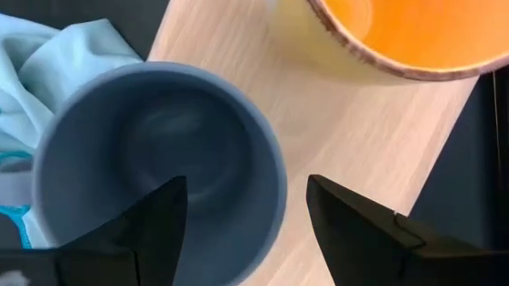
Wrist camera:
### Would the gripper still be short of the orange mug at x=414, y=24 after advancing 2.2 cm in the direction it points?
Yes

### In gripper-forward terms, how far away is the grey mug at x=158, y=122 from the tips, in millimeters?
63 mm

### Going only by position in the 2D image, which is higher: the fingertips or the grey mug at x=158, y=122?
The grey mug at x=158, y=122

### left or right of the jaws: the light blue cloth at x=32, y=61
Left

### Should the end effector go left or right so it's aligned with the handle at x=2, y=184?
Left

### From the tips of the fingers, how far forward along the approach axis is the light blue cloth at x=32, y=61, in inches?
4.1 in

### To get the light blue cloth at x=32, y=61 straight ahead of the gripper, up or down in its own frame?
Up

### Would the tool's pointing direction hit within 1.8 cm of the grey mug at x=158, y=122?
No

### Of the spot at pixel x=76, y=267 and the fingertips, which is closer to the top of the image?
The fingertips

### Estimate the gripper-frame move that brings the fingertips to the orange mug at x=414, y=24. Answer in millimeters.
Right by 80 mm, up by 56 mm, forward by 49 mm

